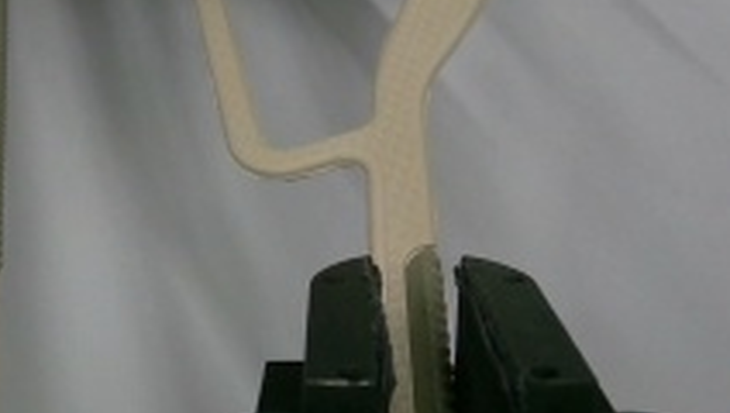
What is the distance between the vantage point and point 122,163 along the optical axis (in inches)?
7.86

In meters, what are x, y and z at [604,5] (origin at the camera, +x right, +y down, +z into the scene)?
(0.076, -0.064, 0.246)

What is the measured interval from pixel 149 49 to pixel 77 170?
0.05 meters

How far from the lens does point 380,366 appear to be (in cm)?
7.9

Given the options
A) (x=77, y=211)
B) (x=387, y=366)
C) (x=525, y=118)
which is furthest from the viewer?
(x=525, y=118)

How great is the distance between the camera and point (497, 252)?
0.634 feet

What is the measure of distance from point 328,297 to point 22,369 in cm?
10.9

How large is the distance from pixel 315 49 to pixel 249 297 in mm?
83

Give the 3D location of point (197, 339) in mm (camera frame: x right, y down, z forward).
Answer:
(-39, 31, 174)

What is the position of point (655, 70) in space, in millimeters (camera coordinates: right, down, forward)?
(88, -41, 233)

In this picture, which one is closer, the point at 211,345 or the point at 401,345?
the point at 401,345

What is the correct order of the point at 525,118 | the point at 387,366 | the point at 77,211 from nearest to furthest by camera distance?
the point at 387,366
the point at 77,211
the point at 525,118

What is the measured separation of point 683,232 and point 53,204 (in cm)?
16.6

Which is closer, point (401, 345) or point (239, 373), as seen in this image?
point (401, 345)

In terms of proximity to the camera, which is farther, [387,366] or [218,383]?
[218,383]

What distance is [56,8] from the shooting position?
22.8 centimetres

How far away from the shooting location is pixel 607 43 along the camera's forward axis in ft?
0.78

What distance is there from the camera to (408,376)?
93mm

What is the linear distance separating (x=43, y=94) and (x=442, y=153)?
0.11 meters

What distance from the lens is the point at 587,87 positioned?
227mm

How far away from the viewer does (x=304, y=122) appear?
0.21 meters

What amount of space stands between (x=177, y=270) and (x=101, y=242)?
21mm

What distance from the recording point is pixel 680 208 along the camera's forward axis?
206 mm
